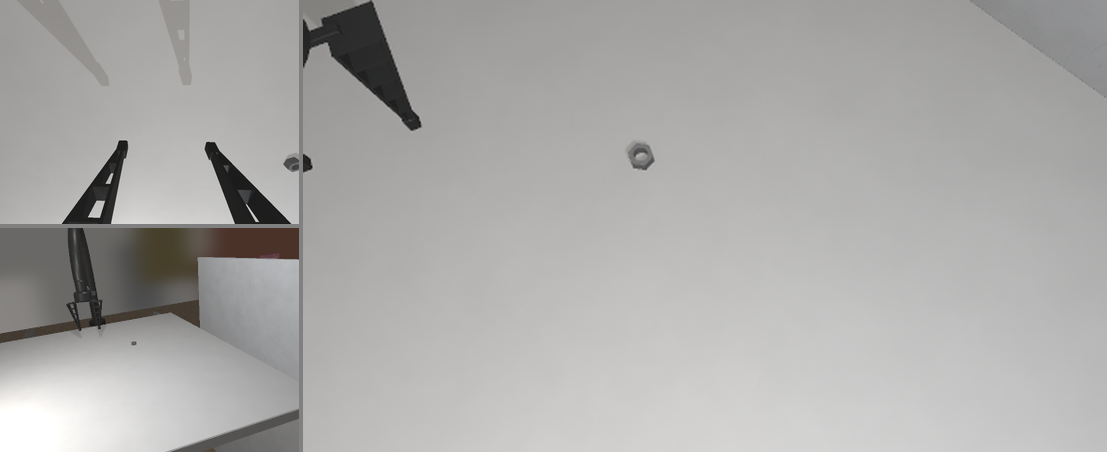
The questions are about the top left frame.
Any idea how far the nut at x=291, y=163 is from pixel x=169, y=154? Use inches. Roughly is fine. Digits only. 7
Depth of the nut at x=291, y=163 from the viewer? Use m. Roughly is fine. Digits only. 0.23
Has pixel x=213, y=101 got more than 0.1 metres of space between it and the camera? yes
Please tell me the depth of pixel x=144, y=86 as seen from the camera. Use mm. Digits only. 183
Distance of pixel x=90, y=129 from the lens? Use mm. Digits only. 213
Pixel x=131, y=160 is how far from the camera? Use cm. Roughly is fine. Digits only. 24
